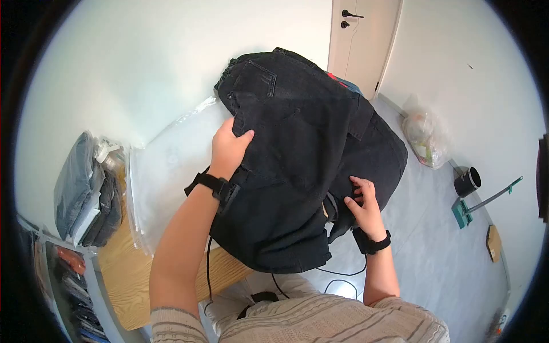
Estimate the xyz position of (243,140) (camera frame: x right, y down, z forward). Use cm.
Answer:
(-7.6, -7.1, 32.1)

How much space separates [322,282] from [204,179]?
1085 mm

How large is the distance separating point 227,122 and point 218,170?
0.338 feet

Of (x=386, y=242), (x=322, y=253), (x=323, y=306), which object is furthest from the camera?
(x=322, y=253)

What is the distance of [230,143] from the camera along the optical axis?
29.8 cm

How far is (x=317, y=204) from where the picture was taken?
0.373 metres

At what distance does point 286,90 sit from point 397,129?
4.949ft

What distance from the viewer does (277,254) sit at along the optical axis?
13.35 inches

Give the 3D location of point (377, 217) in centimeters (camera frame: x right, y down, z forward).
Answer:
(20.2, 8.4, 33.3)

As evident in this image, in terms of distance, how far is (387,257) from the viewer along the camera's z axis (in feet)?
1.025

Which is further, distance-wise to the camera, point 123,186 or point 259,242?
point 123,186

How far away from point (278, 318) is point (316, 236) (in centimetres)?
20.7

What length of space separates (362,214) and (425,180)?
1434 millimetres

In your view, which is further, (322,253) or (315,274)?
(315,274)

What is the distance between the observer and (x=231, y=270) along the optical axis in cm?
36.0

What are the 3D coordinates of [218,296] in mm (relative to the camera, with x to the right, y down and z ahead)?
(-243, 440, 510)

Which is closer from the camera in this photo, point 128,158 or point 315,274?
point 128,158

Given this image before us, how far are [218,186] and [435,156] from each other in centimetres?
174.5

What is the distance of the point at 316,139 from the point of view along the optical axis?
40.4 cm

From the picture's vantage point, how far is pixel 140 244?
0.379 m

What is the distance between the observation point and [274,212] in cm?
37.3

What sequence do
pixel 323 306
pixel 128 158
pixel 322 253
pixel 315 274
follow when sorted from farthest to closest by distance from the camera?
1. pixel 315 274
2. pixel 128 158
3. pixel 322 253
4. pixel 323 306

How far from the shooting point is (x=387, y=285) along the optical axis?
0.969 feet
